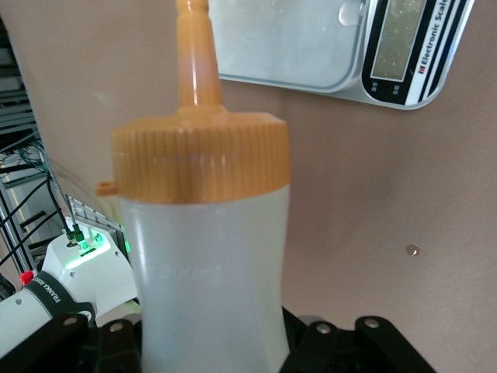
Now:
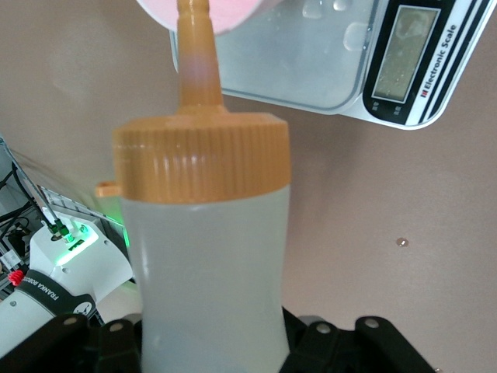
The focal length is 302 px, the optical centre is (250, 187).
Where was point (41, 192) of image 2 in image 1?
[68, 202]
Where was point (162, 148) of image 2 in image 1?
moved
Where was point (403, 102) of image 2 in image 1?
[401, 80]
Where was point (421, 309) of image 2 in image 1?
[440, 341]
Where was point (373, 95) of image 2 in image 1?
[371, 76]
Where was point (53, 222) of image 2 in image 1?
[72, 228]
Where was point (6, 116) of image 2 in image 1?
[51, 126]
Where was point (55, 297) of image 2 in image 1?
[57, 299]
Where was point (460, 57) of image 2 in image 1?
[455, 30]
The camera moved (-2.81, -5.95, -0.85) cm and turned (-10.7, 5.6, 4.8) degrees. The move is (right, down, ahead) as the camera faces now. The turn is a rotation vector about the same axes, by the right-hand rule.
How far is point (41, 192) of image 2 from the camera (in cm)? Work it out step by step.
Same point in image 1: (68, 202)
Lens distortion: small
With the camera's turn undone = (68, 202) rotated by (10.7, -5.6, -4.8) degrees = (24, 162)
Parallax in y = 162 − 192 = -30 px
Pixels from centre = 162 − 187 = -25 px
Depth = (focal length × move down − pixels from centre × move ahead) ÷ parallax = (302 × (-5.95) − (-25) × (-0.85)) ÷ (-30) = (-1796.9 − 21.25) ÷ (-30) = -1818.15 ÷ (-30) = 60.6 cm
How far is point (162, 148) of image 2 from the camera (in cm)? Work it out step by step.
Same point in image 1: it moved, so can't triangulate
Depth ≈ 7.1 cm
